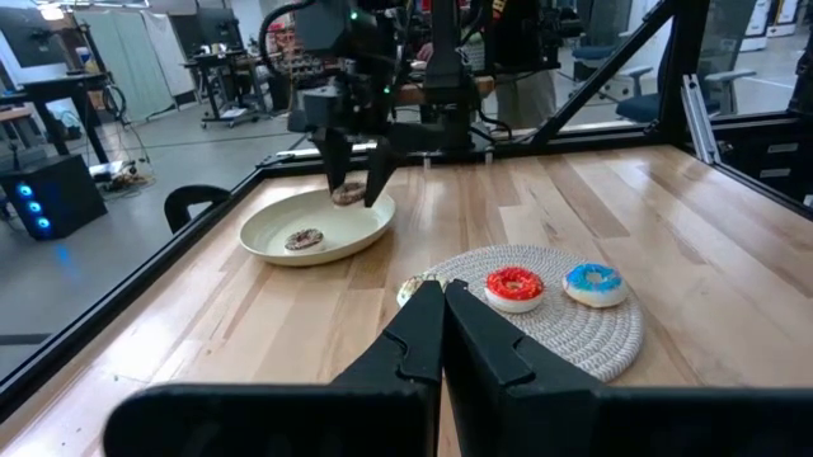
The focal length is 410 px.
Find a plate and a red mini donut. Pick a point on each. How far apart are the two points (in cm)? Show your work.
Plate: at (275, 239), depth ≈ 55.0 cm
Red mini donut: at (516, 286), depth ≈ 36.3 cm
Difference in the image plane ≈ 27.7 cm
Depth difference = 55.0 - 36.3 = 18.7 cm
Distance = √(difference in the image plane² + depth difference²) = √(27.7² + 18.7²) = 33.4 cm
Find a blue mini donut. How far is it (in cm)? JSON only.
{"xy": [593, 282], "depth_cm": 35.1}
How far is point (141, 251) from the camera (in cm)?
254.9
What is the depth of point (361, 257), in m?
0.488
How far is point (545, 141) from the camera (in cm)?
74.7
